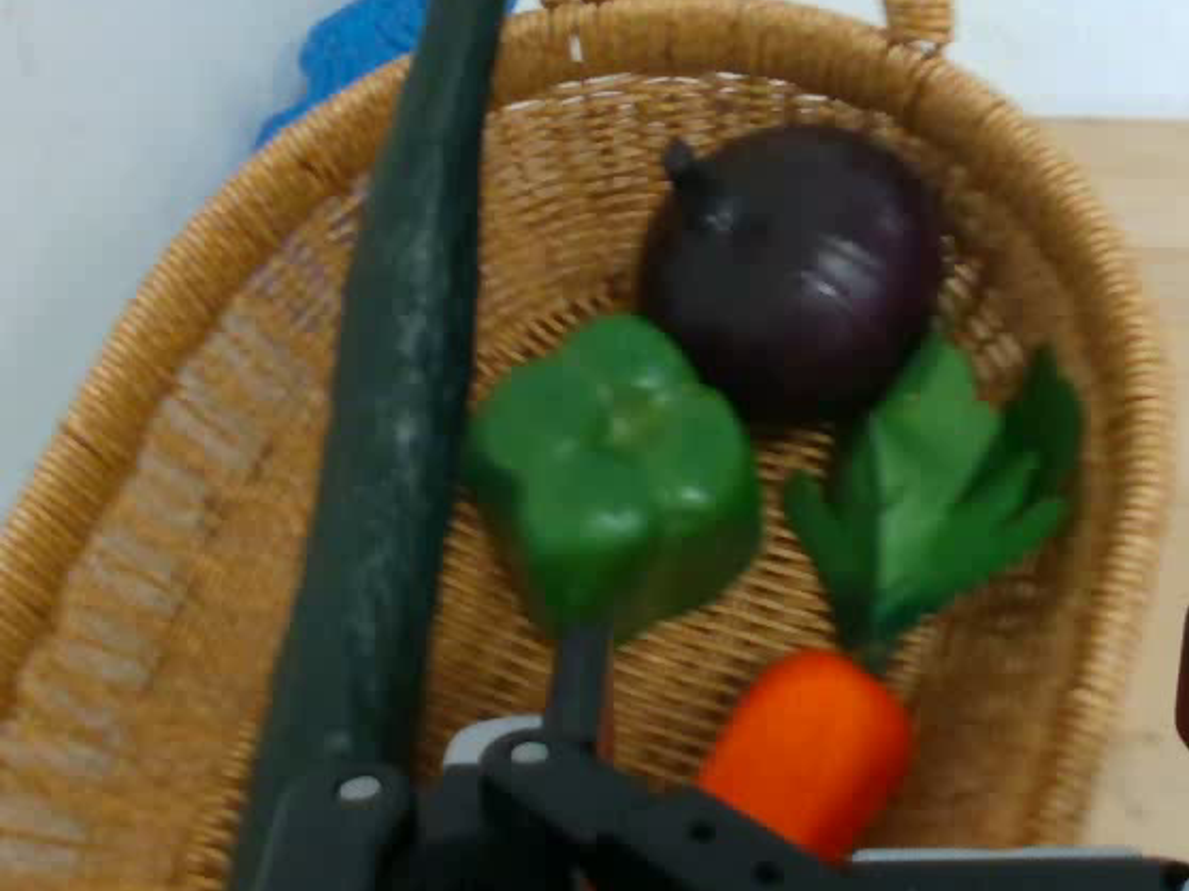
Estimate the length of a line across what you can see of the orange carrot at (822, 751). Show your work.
Actual size ~ 4.1 cm
Edges: (740, 700), (891, 795)
Size in pixels = sqrt((891 - 740)**2 + (795 - 700)**2) = 178 px
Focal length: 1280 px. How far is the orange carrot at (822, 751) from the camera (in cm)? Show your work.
Depth = focal length * actual size / size in pixels = 1280 * 4.1 / 178 = 29.5 cm
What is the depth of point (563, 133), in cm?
37.7
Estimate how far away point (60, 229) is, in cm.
40.7
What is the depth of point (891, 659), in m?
0.33
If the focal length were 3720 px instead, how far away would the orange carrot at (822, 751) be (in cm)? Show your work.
Depth = focal length * actual size / size in pixels = 3720 * 4.1 / 178 = 85.7 cm
